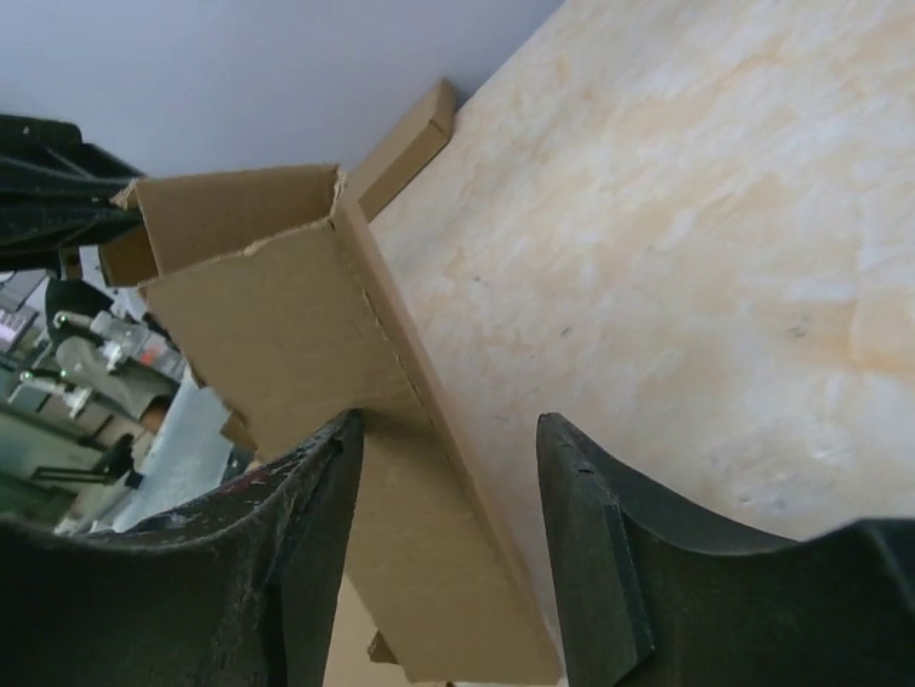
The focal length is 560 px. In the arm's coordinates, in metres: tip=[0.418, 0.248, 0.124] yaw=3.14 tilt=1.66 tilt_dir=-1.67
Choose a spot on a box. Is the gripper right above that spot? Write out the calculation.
Box: pixel (275, 294)
Going straight down, the gripper lands at: (443, 424)
Offset right in the image: about -0.002 m
Offset up in the image: about 0.008 m
Image right, in the arm's axes = (cos(yaw), sin(yaw)) = (cos(3.14), sin(3.14)) = (-1.000, 0.002)
Image up, in the arm's axes = (-sin(yaw), cos(yaw)) = (-0.002, -1.000)
Move = offset right * image right + offset up * image up = -0.002 * (-1.000, 0.002) + 0.008 * (-0.002, -1.000) = (0.002, -0.008) m
Goal = tip + move = (0.418, 0.248) + (0.002, -0.008) = (0.420, 0.240) m
Length of the move = sqrt(0.002^2 + (-0.008)^2) = 0.008 m
Lined up (within 0.02 m)? 0.008 < 0.02, so yes
